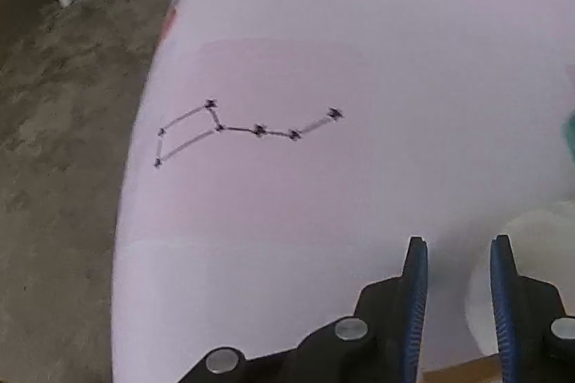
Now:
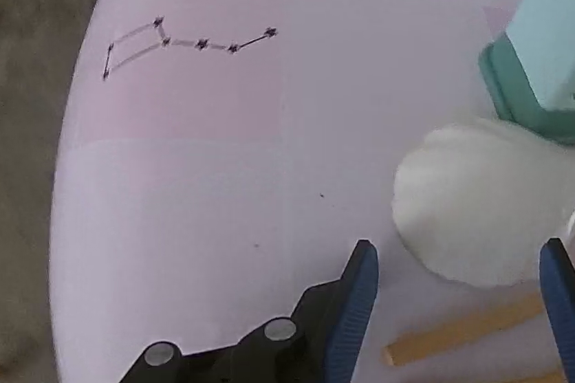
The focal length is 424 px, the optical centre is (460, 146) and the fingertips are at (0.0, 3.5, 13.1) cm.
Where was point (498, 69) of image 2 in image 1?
out of view
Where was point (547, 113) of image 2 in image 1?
out of view
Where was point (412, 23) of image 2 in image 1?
[491, 94]
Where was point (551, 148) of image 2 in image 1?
out of view
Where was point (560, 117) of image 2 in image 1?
out of view
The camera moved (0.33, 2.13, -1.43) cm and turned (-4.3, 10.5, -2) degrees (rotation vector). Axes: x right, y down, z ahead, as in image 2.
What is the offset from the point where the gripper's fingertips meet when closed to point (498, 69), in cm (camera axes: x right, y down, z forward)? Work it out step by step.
Same point in image 1: out of view, so can't triangulate
Estimated depth ≈ 18.8 cm
Right of the camera = (x − centre x) × depth ÷ focal length = (498 − 460) × 18.8 ÷ 424 = 1.7 cm
Down from the camera = (y − centre y) × depth ÷ focal length = (69 − 146) × 18.8 ÷ 424 = -3.4 cm
Offset = (right, down, depth) − fingertips = (1.7, -3.4, 18.8) − (0.0, 3.5, 13.1) = (1.7, -6.9, 5.7) cm
Would closing now pinch that exact spot? no
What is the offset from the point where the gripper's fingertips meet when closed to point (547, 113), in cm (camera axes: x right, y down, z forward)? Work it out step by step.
Same point in image 1: out of view, so can't triangulate
Estimated depth ≈ 16.8 cm
Right of the camera = (x − centre x) × depth ÷ focal length = (547 − 460) × 16.8 ÷ 424 = 3.4 cm
Down from the camera = (y − centre y) × depth ÷ focal length = (113 − 146) × 16.8 ÷ 424 = -1.3 cm
Offset = (right, down, depth) − fingertips = (3.4, -1.3, 16.8) − (0.0, 3.5, 13.1) = (3.4, -4.8, 3.7) cm
Would closing now pinch that exact spot? no
